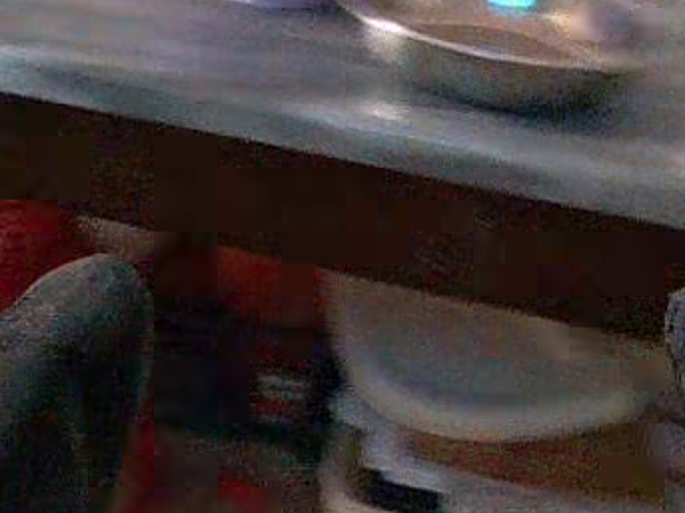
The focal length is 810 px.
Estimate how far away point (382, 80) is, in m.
0.330
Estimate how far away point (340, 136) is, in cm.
30.6
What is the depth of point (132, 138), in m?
0.336
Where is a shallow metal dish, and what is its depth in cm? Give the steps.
Position in the image: (494, 34)
Edges: (357, 19), (639, 52)
Span in pixels = √((639 - 357)² + (52 - 19)²) = 284 px
True span ≈ 12.1 cm
Distance from the camera = focal length · true span / span in pixels = 810 · 12.1 / 284 = 34.5 cm
